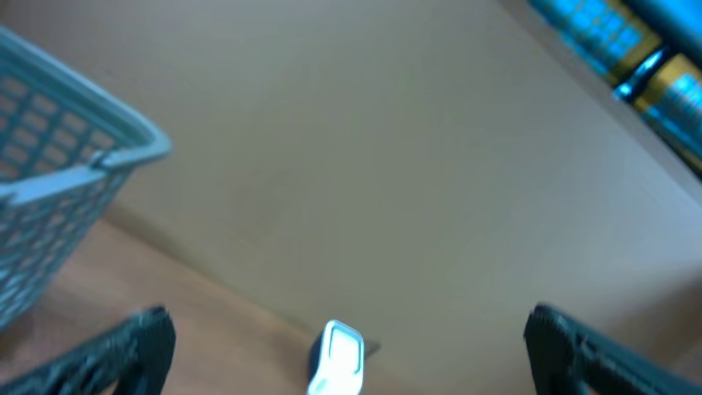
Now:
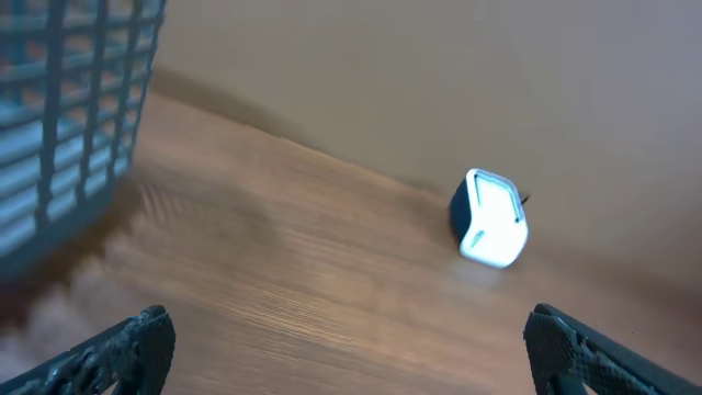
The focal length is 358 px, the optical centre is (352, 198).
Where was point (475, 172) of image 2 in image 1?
[333, 324]
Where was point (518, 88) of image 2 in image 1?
[378, 262]
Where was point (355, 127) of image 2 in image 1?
[250, 267]
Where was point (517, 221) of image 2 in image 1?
[355, 372]
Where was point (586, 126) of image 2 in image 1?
[424, 298]
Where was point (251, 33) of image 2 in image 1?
[180, 182]
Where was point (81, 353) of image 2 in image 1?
on the gripper
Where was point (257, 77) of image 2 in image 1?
[176, 213]
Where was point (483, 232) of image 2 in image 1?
[326, 379]
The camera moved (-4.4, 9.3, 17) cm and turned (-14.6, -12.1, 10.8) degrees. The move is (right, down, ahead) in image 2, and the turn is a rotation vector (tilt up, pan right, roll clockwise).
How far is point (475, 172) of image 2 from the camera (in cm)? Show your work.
Match in image 1: (333, 324)
Lens distortion: small
Without the rotation = (333, 324) rotated by (14.6, 12.1, -10.8) degrees = (423, 224)
Shift in x = 423 - 475 = -52 px
Pixels from centre = 423 - 352 = 71 px
Depth = (focal length * move right - pixels from centre * move ahead) / shift = (358 * (-4.4) - 71 * 17) / (-52) = (-1575.2 - 1207) / (-52) = -2782.2 / (-52) = 53.5 cm
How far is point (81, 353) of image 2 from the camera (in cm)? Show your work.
Match in image 1: it moves with the camera, so can't triangulate
Depth by eye ≈ 6.7 cm
